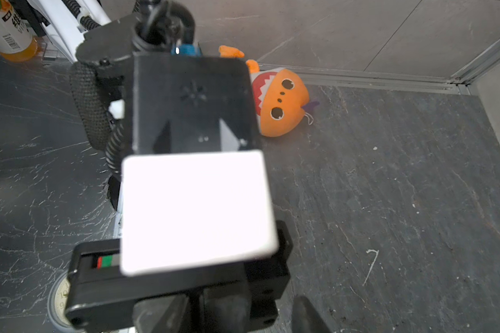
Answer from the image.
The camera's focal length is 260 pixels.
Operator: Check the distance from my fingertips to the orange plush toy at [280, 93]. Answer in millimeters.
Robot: around 412 millimeters
